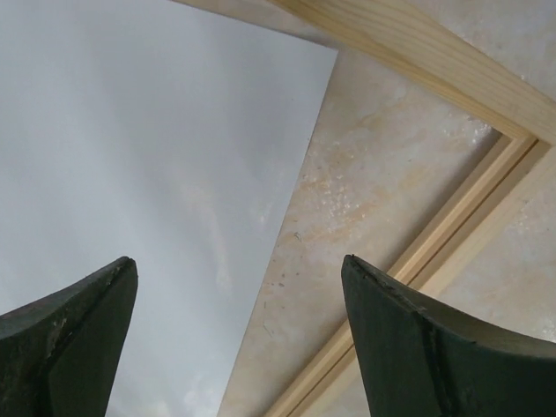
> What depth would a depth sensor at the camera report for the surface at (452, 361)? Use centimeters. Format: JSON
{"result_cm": 7.4}
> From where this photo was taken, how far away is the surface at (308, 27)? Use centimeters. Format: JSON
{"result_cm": 20.0}
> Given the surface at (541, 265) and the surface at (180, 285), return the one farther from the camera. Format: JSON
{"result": "surface at (180, 285)"}
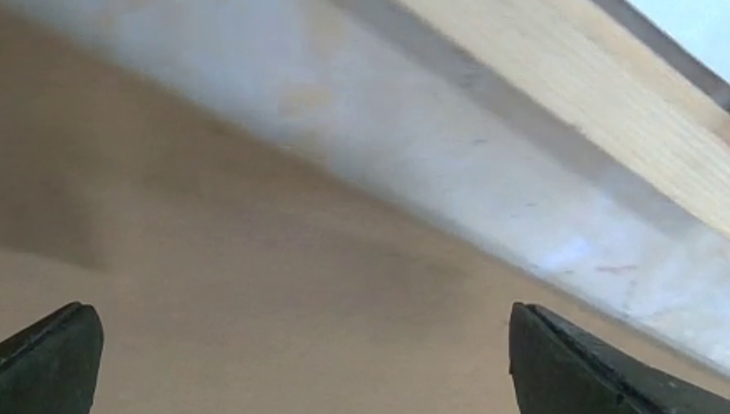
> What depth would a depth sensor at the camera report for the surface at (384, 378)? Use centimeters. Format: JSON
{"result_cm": 18.9}
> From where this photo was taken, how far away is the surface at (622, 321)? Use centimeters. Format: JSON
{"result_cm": 19.2}
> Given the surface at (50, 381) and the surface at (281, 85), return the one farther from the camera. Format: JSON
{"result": "surface at (281, 85)"}
